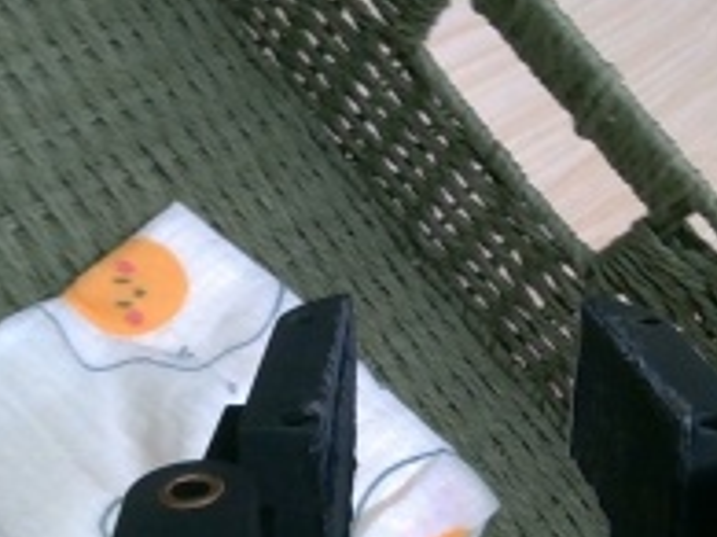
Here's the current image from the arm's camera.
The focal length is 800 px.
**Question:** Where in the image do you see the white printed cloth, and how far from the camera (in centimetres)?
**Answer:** 75,406, 21.1 cm

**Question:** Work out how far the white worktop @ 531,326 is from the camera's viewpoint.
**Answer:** no white worktop in this image

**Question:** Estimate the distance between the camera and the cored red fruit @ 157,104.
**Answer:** no cored red fruit in this image

